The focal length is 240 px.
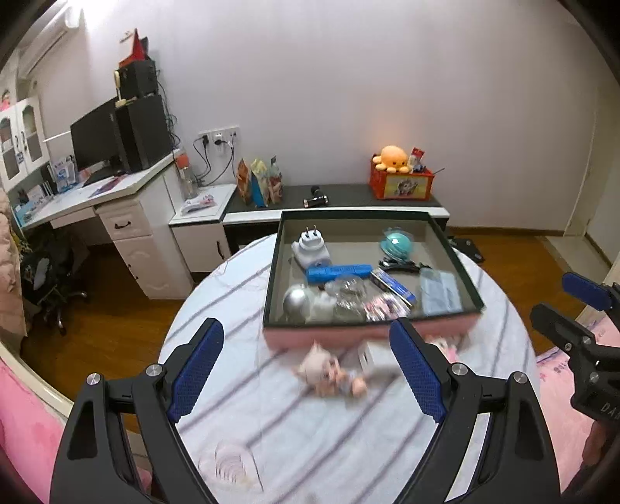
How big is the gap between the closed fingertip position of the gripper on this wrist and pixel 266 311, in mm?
140

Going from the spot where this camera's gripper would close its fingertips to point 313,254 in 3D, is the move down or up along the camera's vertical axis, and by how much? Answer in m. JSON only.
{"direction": "up", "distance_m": 0.036}

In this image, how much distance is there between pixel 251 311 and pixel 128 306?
139.9cm

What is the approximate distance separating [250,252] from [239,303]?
4.64 inches

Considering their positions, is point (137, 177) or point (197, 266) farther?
point (197, 266)

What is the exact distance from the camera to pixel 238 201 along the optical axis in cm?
125.0

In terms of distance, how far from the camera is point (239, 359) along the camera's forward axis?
0.267 m

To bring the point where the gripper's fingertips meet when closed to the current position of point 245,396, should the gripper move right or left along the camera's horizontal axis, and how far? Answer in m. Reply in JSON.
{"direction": "left", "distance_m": 0.066}

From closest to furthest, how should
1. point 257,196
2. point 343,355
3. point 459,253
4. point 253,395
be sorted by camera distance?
1. point 253,395
2. point 343,355
3. point 459,253
4. point 257,196

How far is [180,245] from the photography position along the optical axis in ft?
3.848

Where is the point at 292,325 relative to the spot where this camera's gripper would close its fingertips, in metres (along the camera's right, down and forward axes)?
(-0.012, 0.040, 0.118)

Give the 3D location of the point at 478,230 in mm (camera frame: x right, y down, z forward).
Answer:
(1441, -201, 1586)

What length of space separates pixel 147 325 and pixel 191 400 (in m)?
1.395

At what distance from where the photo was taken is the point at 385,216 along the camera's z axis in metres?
0.420

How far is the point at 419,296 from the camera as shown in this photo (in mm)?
322

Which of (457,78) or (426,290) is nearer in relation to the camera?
(426,290)

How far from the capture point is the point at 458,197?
1.421 meters

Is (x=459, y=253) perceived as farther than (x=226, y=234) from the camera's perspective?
No

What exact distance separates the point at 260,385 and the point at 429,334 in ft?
0.700

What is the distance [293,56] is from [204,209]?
0.925 m

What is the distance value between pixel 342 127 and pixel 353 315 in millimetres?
1179

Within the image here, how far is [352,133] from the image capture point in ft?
3.878

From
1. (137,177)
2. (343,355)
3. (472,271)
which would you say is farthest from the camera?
(137,177)

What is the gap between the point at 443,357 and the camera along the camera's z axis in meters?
0.074

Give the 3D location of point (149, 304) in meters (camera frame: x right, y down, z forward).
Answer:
(-0.956, 0.302, 1.233)

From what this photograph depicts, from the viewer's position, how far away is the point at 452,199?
143.2 centimetres

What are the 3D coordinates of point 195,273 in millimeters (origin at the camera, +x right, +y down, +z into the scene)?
(-647, 111, 1317)
